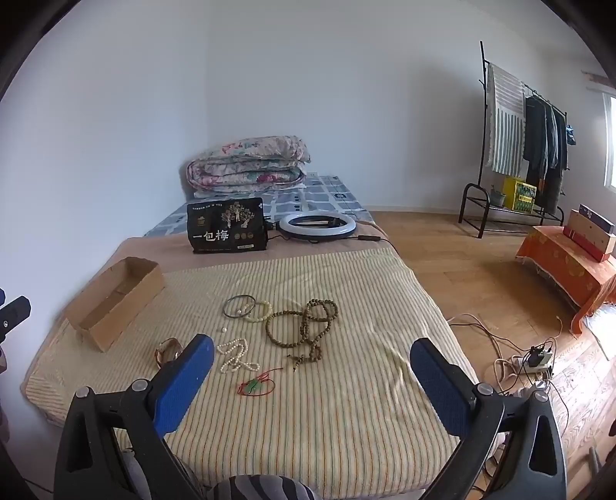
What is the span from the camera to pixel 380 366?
0.331m

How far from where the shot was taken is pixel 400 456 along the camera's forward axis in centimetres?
20.5

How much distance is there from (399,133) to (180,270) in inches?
72.23

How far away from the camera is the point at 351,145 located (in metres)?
1.652

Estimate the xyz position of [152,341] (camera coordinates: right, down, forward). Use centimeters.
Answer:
(-30.1, 14.3, 36.7)

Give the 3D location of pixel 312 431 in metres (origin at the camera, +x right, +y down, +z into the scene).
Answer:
(0.004, 0.209, 0.249)

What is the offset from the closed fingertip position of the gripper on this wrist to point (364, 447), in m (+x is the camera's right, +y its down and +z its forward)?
(0.067, 0.185, 0.095)

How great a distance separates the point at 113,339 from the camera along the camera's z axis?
0.349 metres

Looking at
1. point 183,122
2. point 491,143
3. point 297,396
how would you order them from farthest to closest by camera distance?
point 491,143
point 183,122
point 297,396

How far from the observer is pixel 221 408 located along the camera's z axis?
0.273 m

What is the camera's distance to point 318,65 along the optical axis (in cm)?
129.5

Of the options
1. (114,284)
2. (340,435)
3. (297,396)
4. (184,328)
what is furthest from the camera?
(114,284)

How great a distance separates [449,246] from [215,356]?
5.059ft

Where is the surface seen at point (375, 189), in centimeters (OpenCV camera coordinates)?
(55.4, -64.8, 184.7)

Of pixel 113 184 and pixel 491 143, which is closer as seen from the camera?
pixel 113 184

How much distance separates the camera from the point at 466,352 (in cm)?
68.5

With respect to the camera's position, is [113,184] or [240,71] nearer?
[113,184]

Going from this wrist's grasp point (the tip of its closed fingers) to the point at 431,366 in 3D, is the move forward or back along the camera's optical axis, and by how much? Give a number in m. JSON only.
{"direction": "back", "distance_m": 0.048}

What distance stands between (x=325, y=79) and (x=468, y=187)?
142.6 cm

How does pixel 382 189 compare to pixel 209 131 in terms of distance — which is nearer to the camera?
pixel 209 131

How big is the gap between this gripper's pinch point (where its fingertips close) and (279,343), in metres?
0.268

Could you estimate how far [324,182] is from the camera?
5.017ft

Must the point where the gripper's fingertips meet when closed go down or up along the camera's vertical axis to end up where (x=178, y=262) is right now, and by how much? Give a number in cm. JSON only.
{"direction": "up", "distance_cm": 5.2}

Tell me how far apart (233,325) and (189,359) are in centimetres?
35.6

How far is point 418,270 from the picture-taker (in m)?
1.167

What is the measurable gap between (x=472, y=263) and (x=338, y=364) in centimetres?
129.8

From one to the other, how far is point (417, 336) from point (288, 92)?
1.791 meters
